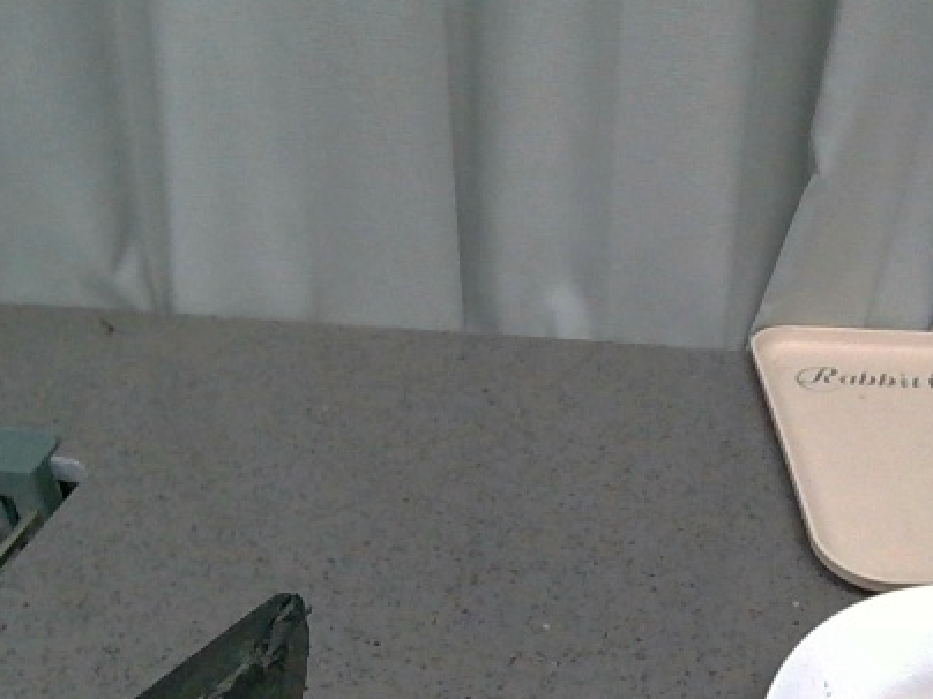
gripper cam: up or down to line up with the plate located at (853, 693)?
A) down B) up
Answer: A
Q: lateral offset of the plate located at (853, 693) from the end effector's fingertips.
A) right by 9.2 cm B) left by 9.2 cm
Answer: A
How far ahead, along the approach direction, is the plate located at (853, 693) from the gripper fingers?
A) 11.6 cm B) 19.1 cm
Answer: B
